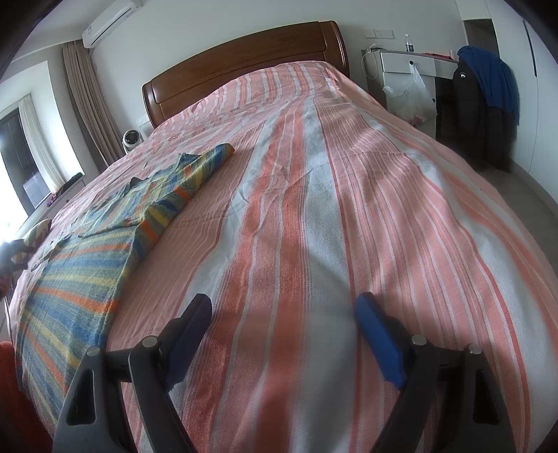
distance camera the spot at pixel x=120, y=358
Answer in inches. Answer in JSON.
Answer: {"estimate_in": 2.1}
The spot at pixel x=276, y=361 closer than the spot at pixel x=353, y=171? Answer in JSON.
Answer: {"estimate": true}
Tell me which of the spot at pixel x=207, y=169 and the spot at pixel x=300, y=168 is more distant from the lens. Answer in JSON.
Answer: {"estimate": "spot at pixel x=207, y=169"}
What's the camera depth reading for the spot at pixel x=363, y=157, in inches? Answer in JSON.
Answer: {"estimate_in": 8.5}
